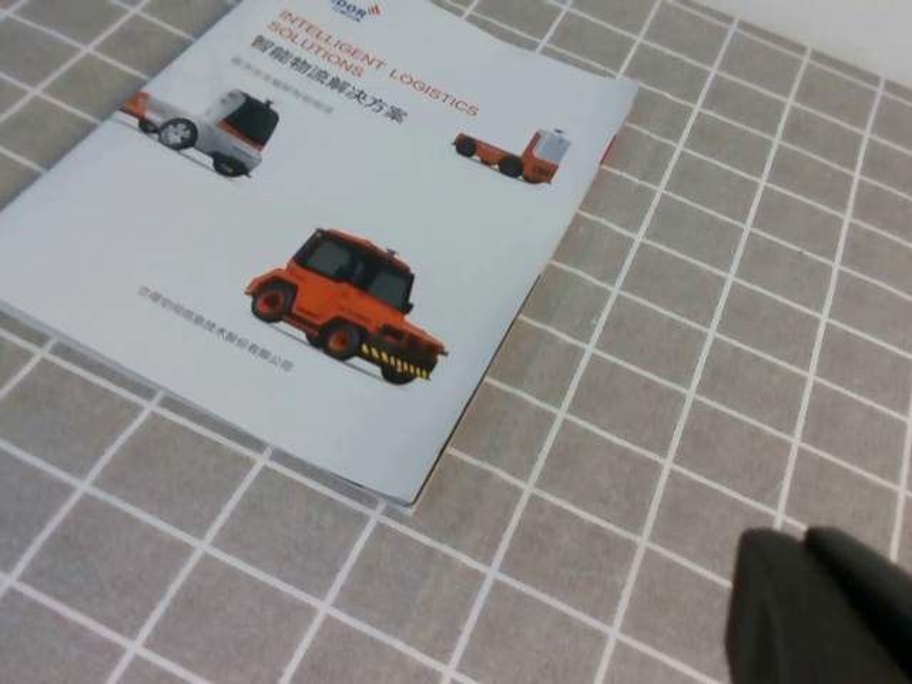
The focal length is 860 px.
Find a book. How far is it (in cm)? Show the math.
Location: (305, 234)
Edges: (128, 100), (524, 299)
Size in pixels = √((524 - 128)² + (299 - 100)²) = 443 px
Actual size ≈ 21.1 cm
Depth = focal length · actual size / size in pixels = 860 · 21.1 / 443 = 41.0 cm
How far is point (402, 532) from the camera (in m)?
0.323
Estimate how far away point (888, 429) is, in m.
0.395
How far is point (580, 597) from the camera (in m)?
0.322
